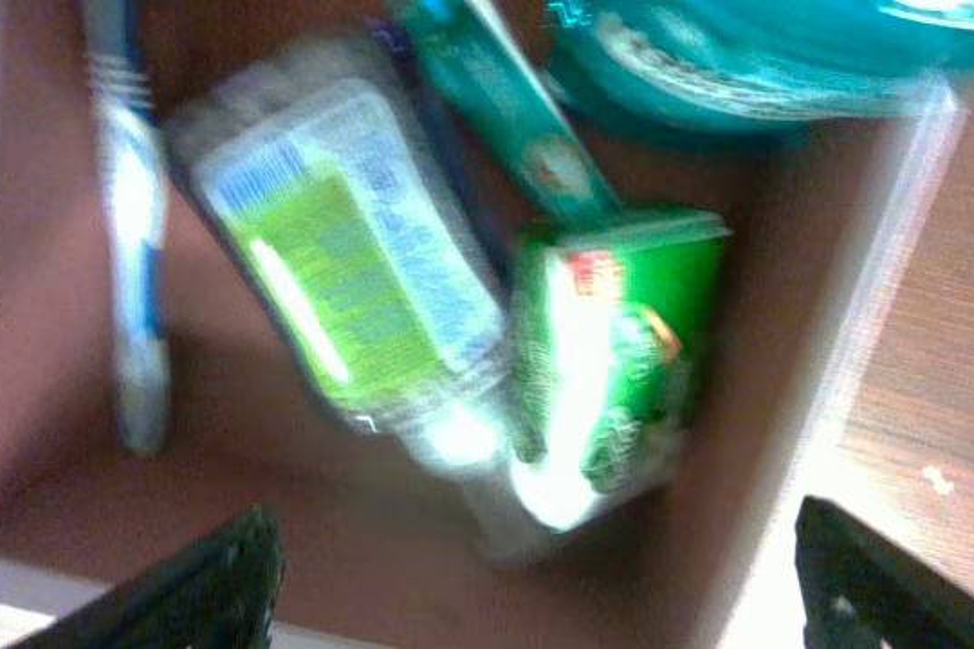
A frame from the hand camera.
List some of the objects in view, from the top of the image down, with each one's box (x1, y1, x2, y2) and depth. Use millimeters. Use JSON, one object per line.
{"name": "blue pen", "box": [81, 0, 170, 454], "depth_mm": 162}
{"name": "green packet", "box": [397, 0, 620, 229], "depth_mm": 181}
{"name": "green packet", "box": [166, 36, 509, 474], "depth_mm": 158}
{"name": "green packet", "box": [510, 209, 729, 530], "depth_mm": 150}

